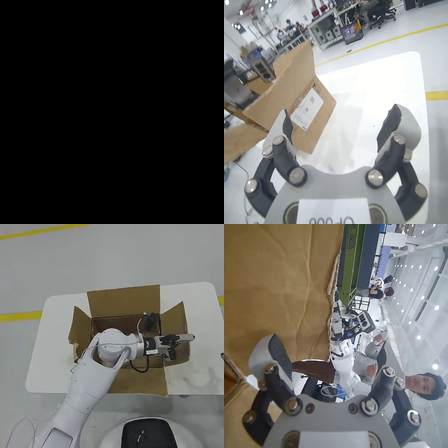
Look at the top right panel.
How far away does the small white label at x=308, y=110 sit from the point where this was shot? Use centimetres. 35
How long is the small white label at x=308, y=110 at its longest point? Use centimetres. 13
